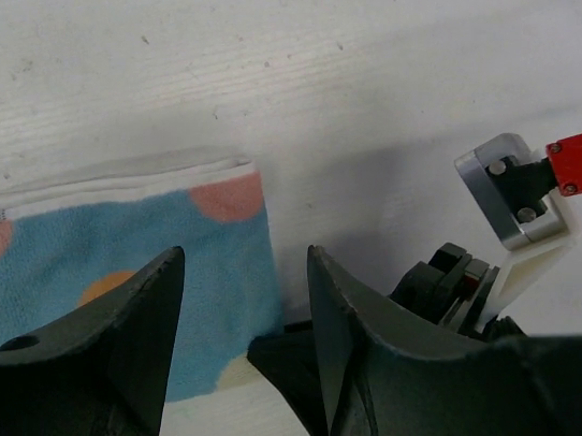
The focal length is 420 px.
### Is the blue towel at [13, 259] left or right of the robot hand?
Hmm, left.

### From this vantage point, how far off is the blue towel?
The camera is 20.2 centimetres from the blue towel.

